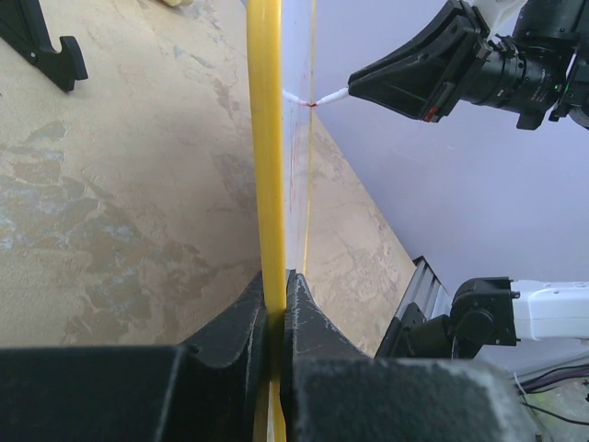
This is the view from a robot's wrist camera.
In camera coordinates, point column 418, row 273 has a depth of 68.4 cm.
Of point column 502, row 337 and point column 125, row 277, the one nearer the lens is point column 125, row 277.
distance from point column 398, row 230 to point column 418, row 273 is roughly 11.3 cm
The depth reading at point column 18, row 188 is 22.4 cm.
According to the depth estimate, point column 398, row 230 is 76.1 cm from the camera.
